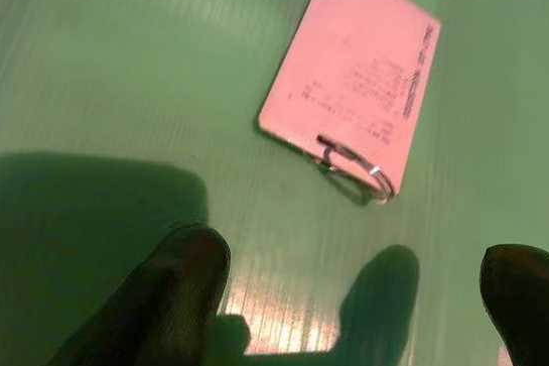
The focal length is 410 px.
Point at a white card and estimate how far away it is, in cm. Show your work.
Pixel: (351, 76)
Endpoints: (289, 47), (420, 107)
Span in the image = sqrt((420 - 289)**2 + (107 - 47)**2) = 144 px
True span ~ 5.0 cm
Distance from the camera = focal length * true span / span in the image = 410 * 5.0 / 144 = 14.2 cm
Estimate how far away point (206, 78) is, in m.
0.119
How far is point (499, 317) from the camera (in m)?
0.094
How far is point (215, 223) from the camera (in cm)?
11.3
